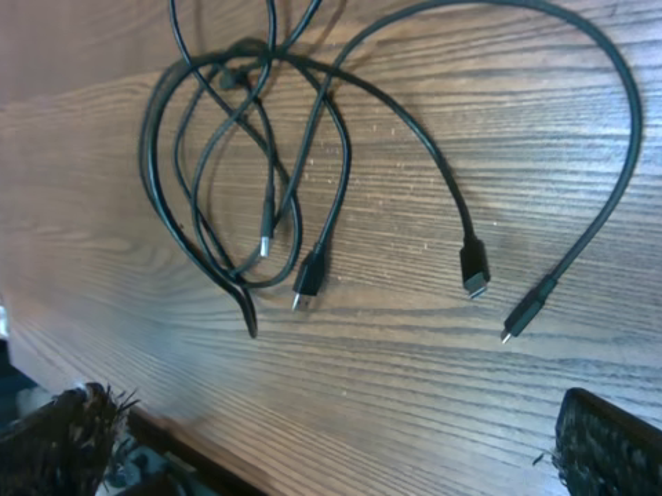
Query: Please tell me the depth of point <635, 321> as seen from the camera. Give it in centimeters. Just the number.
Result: 19.7
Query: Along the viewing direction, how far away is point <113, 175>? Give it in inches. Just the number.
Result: 18.5
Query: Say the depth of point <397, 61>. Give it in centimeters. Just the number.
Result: 25.1
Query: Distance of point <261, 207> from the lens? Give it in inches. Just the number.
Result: 13.3
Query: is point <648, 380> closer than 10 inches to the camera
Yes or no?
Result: yes
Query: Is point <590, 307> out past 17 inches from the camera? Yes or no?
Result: no
